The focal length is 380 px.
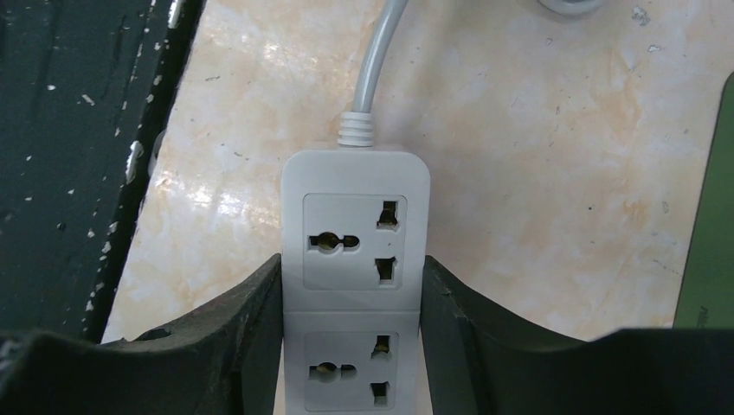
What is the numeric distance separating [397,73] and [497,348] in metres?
0.121

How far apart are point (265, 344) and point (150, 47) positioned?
0.124 m

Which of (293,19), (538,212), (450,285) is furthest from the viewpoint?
(538,212)

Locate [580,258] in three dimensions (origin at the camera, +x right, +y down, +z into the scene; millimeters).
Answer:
(101, 23, 176)

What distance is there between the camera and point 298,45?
15.0 centimetres

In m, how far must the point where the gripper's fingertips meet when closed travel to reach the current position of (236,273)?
0.060

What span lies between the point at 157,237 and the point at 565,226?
0.185 m

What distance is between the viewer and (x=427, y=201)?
0.123m

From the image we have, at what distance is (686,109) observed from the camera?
6.42 inches

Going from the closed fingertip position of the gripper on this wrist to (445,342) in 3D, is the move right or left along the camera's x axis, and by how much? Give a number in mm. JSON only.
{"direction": "right", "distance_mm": 25}

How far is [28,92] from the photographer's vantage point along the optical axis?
0.146m

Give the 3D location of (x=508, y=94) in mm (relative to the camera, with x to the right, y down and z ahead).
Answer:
(60, -49, 158)

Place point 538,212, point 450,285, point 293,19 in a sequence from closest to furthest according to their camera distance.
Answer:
point 450,285
point 293,19
point 538,212

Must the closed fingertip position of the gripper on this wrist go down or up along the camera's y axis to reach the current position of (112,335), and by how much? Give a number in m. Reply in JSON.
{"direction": "down", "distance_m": 0.038}

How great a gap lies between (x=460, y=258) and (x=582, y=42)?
10.5 cm

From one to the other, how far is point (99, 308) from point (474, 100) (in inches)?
7.52

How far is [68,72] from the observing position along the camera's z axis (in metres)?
0.145

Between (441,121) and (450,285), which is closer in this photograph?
(450,285)

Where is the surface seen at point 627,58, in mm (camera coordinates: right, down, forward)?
(110, -65, 157)

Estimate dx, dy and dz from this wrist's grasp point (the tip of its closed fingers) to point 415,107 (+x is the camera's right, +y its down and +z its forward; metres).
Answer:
(0.024, -0.064, 0.008)

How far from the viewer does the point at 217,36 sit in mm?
148

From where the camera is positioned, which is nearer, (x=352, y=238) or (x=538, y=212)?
(x=352, y=238)

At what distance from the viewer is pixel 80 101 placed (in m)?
0.148

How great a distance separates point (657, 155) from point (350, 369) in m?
0.163

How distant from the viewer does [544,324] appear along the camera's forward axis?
0.600 ft

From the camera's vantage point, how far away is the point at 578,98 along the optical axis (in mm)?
160
